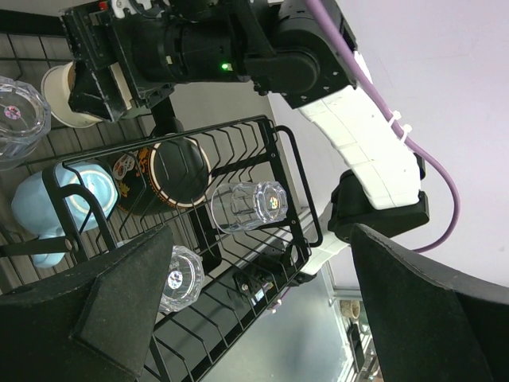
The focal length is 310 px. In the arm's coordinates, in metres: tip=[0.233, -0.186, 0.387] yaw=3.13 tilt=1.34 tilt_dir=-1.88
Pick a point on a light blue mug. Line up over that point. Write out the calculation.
Light blue mug: at (34, 212)
Going straight down, the gripper lands at: (26, 268)
Offset right in the picture: about -0.020 m, ignoring height (the point only appears right of the landing spot because of the viewpoint)
Offset up in the picture: about 0.055 m
Picture right, in the arm's axes = (cos(yaw), sin(yaw)) = (cos(3.13), sin(3.13)) = (-1.000, 0.012)
Picture up, in the arm's axes = (-sin(yaw), cos(yaw)) = (-0.012, -1.000)
Move = offset right * picture right + offset up * picture up = -0.020 * (-1.000, 0.012) + 0.055 * (-0.012, -1.000) = (0.019, -0.055) m
New position = tip + move = (0.233, -0.186) + (0.019, -0.055) = (0.252, -0.241) m
Length of the move = sqrt(0.019^2 + (-0.055)^2) = 0.058 m
Lined up already (within 0.02 m)? 0.058 >= 0.02, so no
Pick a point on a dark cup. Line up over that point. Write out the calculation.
Dark cup: at (165, 177)
Going straight down, the gripper lands at: (26, 268)
Offset right in the picture: about 0.095 m
Offset up in the picture: about 0.114 m
Picture right, in the arm's axes = (cos(yaw), sin(yaw)) = (cos(3.13), sin(3.13)) = (-1.000, 0.012)
Picture up, in the arm's axes = (-sin(yaw), cos(yaw)) = (-0.012, -1.000)
Move = offset right * picture right + offset up * picture up = 0.095 * (-1.000, 0.012) + 0.114 * (-0.012, -1.000) = (-0.096, -0.113) m
New position = tip + move = (0.233, -0.186) + (-0.096, -0.113) = (0.137, -0.299) m
Length of the move = sqrt((-0.096)^2 + (-0.113)^2) = 0.148 m
Lined up already (within 0.02 m)? 0.148 >= 0.02, so no
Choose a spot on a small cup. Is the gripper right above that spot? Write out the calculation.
Small cup: at (242, 206)
Going straight down, the gripper lands at: (26, 268)
Offset right in the picture: about 0.134 m
Offset up in the picture: about 0.067 m
Picture right, in the arm's axes = (cos(yaw), sin(yaw)) = (cos(3.13), sin(3.13)) = (-1.000, 0.012)
Picture up, in the arm's axes = (-sin(yaw), cos(yaw)) = (-0.012, -1.000)
Move = offset right * picture right + offset up * picture up = 0.134 * (-1.000, 0.012) + 0.067 * (-0.012, -1.000) = (-0.135, -0.065) m
New position = tip + move = (0.233, -0.186) + (-0.135, -0.065) = (0.098, -0.251) m
Length of the move = sqrt((-0.135)^2 + (-0.065)^2) = 0.150 m
Lined up (within 0.02 m)? 0.150 >= 0.02, so no
